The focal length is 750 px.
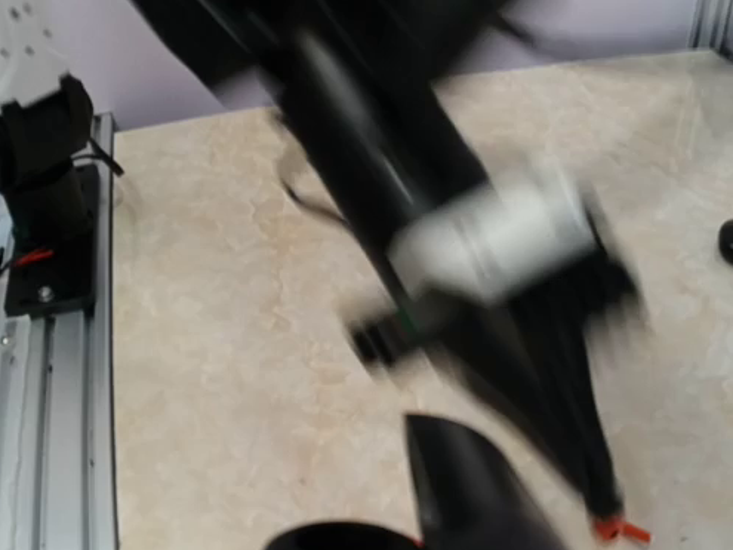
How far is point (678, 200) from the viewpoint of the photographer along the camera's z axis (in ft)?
2.033

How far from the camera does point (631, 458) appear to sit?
42.4 cm

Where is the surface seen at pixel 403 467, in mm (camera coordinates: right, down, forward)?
(22, 110, 426)

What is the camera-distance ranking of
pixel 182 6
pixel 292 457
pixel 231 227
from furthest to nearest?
1. pixel 231 227
2. pixel 292 457
3. pixel 182 6

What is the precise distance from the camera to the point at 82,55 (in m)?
0.732

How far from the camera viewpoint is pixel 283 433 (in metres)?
0.447

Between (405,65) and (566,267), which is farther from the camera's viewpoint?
(405,65)

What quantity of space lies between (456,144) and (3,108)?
360mm

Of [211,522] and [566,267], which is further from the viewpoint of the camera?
[211,522]

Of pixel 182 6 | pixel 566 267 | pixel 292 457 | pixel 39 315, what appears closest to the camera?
pixel 566 267

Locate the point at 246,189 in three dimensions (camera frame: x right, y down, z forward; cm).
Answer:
(-10.5, -7.5, 65.2)

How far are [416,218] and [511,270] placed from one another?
8.4 centimetres

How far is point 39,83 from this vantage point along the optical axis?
500 millimetres

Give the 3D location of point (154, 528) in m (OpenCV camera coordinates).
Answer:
(-0.117, 0.141, 0.396)

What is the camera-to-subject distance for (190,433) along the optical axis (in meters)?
0.447

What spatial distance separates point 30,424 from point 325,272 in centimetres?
23.6

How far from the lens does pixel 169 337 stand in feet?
1.683

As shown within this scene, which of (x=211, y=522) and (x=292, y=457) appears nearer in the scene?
(x=211, y=522)

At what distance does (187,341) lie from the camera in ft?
1.672

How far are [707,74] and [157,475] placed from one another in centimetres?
72.9

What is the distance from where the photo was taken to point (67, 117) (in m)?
0.525

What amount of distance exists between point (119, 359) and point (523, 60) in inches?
24.07

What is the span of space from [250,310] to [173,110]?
361 mm
